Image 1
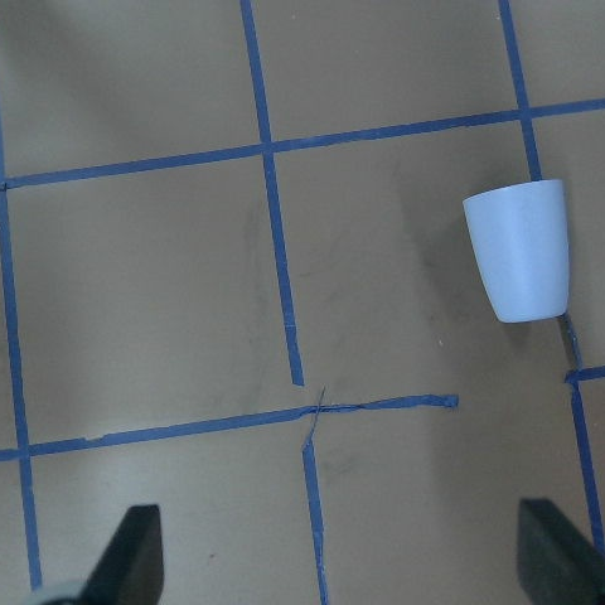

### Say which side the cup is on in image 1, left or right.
Right

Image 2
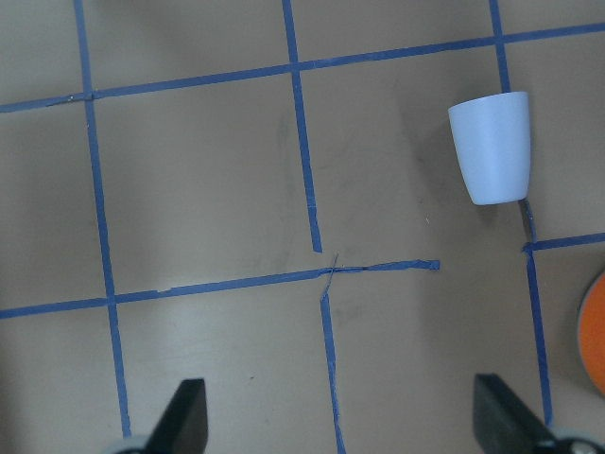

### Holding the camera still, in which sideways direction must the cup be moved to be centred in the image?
Left

